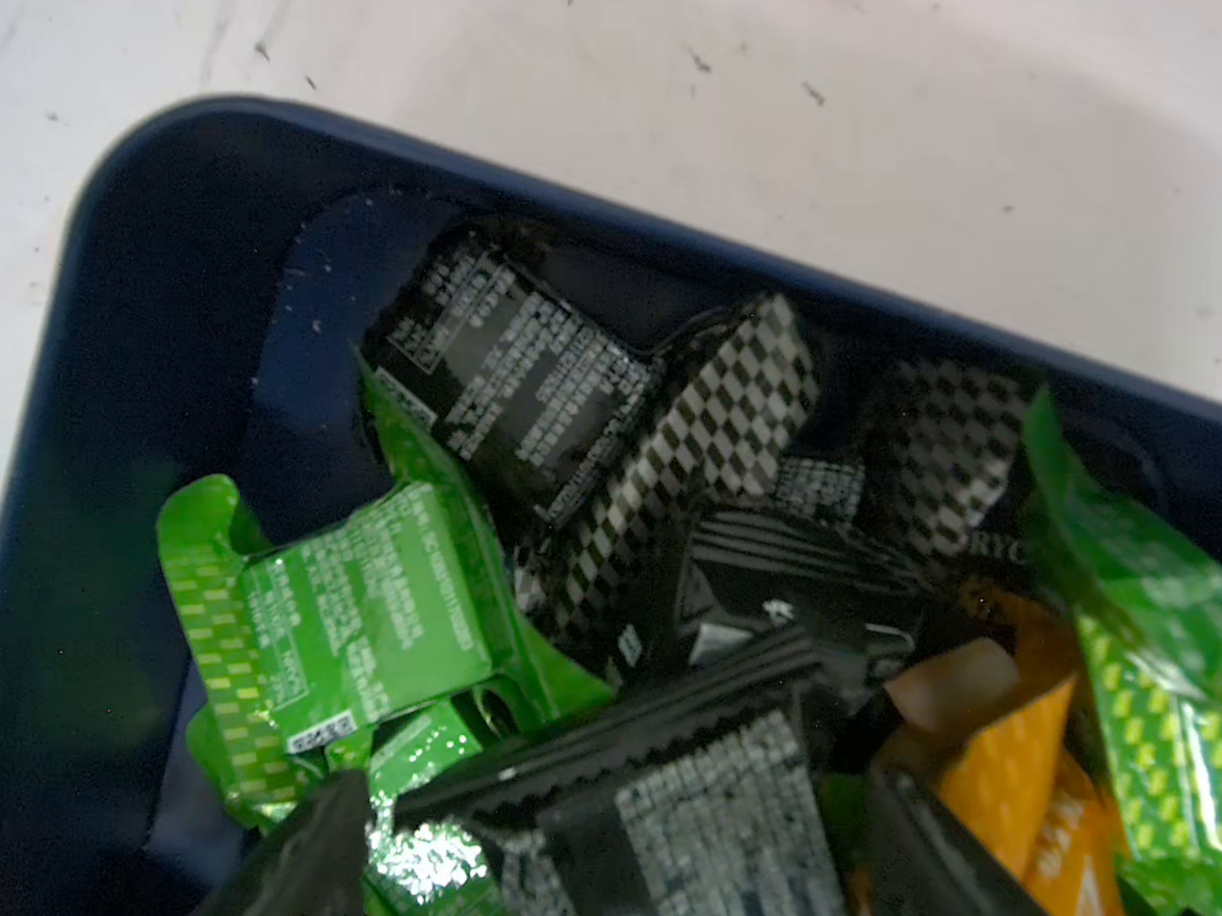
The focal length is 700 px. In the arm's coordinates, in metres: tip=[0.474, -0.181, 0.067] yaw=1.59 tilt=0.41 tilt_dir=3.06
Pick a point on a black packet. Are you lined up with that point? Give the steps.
Black packet: at (669, 875)
Spot straight below the gripper: (617, 809)
Gap right in the image ≈ 0.006 m
Gap up in the image ≈ -0.003 m
Image right, in the arm's axes = (cos(yaw), sin(yaw)) = (cos(1.59), sin(1.59)) = (-0.019, 1.000)
Image up, in the arm's axes = (-sin(yaw), cos(yaw)) = (-1.000, -0.019)
Move = gap right × image right + gap up × image up = 0.006 × (-0.019, 1.000) + (-0.003) × (-1.000, -0.019) = (0.003, 0.006) m
Target = tip + move = (0.474, -0.181) + (0.003, 0.006) = (0.477, -0.175) m
Length of the move = √(0.003² + 0.006²) = 0.007 m
Lined up (within 0.02 m)? 0.007 < 0.02, so yes
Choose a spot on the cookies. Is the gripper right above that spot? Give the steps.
Cookies: at (593, 464)
Spot straight below the gripper: (617, 809)
Gap right in the image ≈ -0.003 m
Gap up in the image ≈ 0.041 m
Image right, in the arm's axes = (cos(yaw), sin(yaw)) = (cos(1.59), sin(1.59)) = (-0.019, 1.000)
Image up, in the arm's axes = (-sin(yaw), cos(yaw)) = (-1.000, -0.019)
Move = gap right × image right + gap up × image up = -0.003 × (-0.019, 1.000) + 0.041 × (-1.000, -0.019) = (-0.041, -0.004) m
Target = tip + move = (0.474, -0.181) + (-0.041, -0.004) = (0.433, -0.185) m
Length of the move = √((-0.041)² + (-0.004)²) = 0.041 m
Lined up (within 0.02 m)? 0.041 ≥ 0.02, so no
